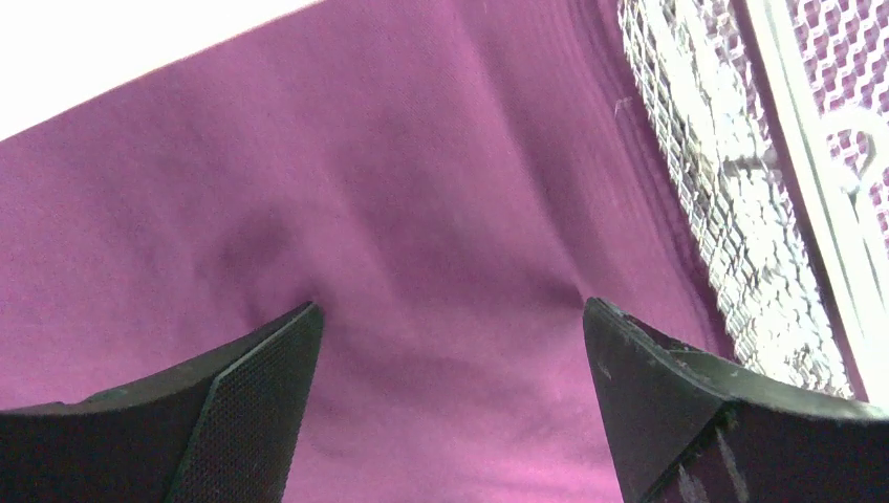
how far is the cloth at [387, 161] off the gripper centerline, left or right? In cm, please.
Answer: Probably 1.9 cm to the left.
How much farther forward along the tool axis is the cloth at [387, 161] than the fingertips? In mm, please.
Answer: Still 32 mm.
